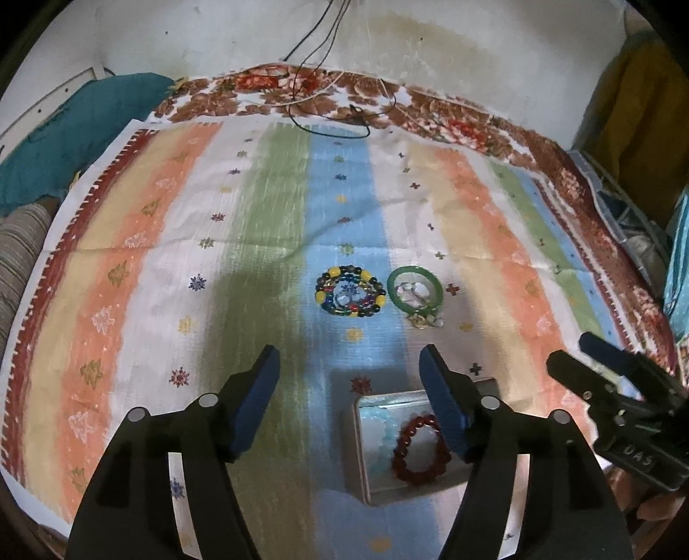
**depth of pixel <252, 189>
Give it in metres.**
0.387 metres

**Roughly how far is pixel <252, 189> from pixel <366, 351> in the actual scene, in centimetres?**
30.4 centimetres

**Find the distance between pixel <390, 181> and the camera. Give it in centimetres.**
46.8 centimetres

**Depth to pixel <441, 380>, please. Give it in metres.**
0.093 metres

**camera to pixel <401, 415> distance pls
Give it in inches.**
9.6 inches

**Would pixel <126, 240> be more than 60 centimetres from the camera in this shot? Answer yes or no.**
no

